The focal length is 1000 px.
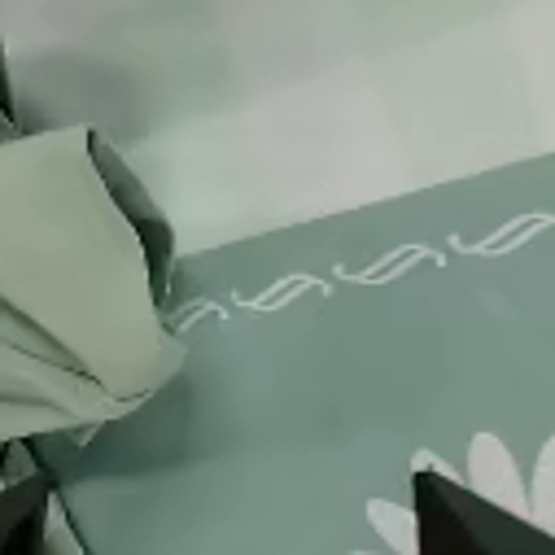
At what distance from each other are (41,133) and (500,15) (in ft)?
0.513

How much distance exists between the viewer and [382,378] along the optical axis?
1.031 feet

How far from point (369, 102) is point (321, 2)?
3.4 cm

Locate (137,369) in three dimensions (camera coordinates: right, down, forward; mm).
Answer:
(-46, 30, 324)

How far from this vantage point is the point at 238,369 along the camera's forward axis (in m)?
0.331

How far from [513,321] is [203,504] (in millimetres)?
122

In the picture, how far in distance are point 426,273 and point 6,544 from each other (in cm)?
17.6

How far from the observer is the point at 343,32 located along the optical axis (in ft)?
1.002

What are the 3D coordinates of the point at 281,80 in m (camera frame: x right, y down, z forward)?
(0.001, -0.061, 0.314)

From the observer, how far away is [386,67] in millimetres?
302

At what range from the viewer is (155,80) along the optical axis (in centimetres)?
32.7

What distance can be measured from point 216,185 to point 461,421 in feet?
0.352

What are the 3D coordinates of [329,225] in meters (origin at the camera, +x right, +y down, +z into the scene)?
(0.016, -0.016, 0.314)

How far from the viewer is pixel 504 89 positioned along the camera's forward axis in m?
0.292

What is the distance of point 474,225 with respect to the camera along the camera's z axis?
0.299 meters

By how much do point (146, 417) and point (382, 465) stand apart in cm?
8.4

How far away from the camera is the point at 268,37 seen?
313mm

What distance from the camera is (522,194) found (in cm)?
29.4
